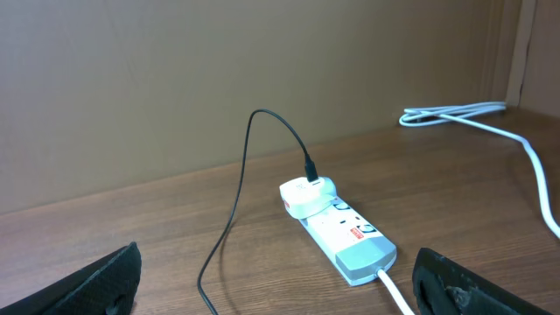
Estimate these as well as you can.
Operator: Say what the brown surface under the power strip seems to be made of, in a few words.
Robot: Wood or wood-look laminate
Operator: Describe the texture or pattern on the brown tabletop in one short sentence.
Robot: It has a streaky wood-grain pattern.
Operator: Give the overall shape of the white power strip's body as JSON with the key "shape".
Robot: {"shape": "elongated rectangular block"}
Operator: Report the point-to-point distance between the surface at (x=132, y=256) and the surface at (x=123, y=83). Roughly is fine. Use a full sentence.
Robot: The vector from the surface at (x=132, y=256) to the surface at (x=123, y=83) has a length of 56 centimeters.
